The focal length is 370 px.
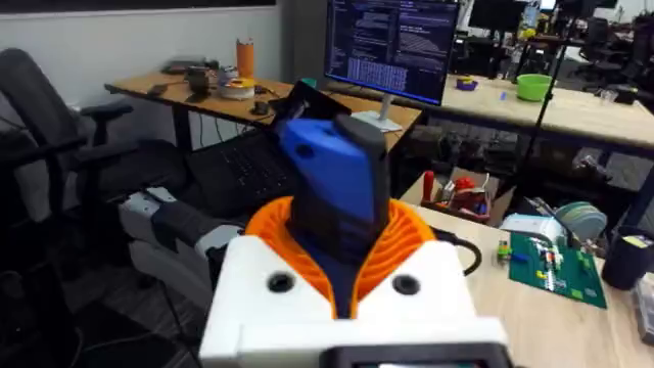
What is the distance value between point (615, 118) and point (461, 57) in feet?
3.670

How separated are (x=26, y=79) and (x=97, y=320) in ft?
3.469

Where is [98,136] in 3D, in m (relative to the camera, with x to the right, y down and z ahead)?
(-1.286, -0.234, 2.061)

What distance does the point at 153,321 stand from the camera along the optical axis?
1614mm

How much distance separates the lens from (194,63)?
8.055 ft

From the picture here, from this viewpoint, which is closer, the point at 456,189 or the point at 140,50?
the point at 456,189

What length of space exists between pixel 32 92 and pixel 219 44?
1521 millimetres

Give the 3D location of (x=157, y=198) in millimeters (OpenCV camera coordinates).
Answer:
(-238, 28, 514)

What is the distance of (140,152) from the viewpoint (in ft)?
6.425

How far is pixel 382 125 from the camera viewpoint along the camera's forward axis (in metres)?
1.730

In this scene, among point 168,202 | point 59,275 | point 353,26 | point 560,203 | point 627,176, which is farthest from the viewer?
point 627,176

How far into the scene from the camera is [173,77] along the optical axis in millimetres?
2259

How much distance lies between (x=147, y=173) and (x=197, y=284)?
1503mm

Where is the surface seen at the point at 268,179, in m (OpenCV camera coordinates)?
(-0.170, 0.002, 1.008)

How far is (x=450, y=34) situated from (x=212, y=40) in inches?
79.83

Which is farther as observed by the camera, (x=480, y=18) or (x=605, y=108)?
(x=480, y=18)

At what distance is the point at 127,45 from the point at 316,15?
4.970ft

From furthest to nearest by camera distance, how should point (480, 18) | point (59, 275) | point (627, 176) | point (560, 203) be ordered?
point (480, 18) → point (627, 176) → point (560, 203) → point (59, 275)

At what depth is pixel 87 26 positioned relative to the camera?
199.8cm

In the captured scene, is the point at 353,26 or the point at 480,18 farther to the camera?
the point at 480,18

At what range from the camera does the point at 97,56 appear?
6.820 feet

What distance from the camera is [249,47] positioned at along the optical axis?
2.118 metres

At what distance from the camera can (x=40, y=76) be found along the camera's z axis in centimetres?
164.8
